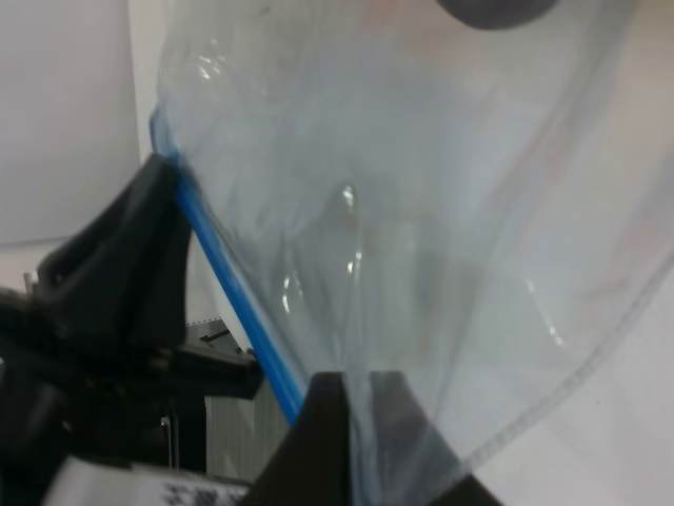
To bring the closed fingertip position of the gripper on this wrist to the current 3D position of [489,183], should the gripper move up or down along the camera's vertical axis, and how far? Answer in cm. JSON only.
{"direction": "up", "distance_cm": 5.9}

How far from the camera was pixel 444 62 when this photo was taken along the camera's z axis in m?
0.260

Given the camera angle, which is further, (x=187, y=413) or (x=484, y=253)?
(x=187, y=413)

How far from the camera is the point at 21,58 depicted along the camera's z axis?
31.05 inches

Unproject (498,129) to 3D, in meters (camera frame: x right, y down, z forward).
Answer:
(0.061, -0.048, 0.238)

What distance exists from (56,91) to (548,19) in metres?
0.760

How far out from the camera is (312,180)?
32.2 centimetres

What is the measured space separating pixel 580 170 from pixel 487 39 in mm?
64

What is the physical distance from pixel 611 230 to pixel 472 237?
0.063 m

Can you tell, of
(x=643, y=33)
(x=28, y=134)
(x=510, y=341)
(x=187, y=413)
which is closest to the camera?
(x=643, y=33)

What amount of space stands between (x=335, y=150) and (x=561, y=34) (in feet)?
0.470

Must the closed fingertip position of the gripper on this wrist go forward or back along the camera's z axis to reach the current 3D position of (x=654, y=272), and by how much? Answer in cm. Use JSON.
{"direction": "forward", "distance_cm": 7.2}

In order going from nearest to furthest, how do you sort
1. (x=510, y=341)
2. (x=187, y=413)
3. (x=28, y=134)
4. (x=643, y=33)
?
1. (x=643, y=33)
2. (x=510, y=341)
3. (x=187, y=413)
4. (x=28, y=134)

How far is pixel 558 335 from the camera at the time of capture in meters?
0.225

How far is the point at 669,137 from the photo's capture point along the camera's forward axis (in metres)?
0.182

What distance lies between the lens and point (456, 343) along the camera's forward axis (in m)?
0.270

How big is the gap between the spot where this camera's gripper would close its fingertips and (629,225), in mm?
124

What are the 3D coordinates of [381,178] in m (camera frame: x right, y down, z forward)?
(0.023, -0.038, 0.308)

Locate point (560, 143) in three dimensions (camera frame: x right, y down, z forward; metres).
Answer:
(0.076, -0.038, 0.216)

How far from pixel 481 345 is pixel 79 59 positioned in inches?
28.89

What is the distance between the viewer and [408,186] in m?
0.293

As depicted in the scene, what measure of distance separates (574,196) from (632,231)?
0.077 ft

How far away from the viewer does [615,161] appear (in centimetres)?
19.9

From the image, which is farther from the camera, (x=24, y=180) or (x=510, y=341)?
(x=24, y=180)

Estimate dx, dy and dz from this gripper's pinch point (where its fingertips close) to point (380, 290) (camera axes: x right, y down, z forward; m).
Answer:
(0.017, -0.015, 0.175)

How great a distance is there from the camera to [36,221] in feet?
2.989

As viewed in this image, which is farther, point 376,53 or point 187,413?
point 187,413
